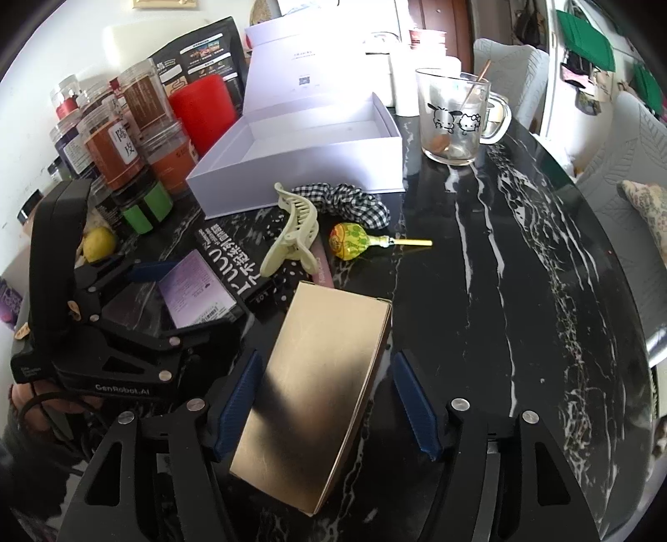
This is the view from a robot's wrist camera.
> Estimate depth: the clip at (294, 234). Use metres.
0.167 m
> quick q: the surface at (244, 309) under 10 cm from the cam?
no
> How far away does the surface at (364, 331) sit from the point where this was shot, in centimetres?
10.5 cm
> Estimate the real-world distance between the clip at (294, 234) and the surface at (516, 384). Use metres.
0.174 m
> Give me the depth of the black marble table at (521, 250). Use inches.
6.7 in
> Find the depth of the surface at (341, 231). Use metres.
0.180 m
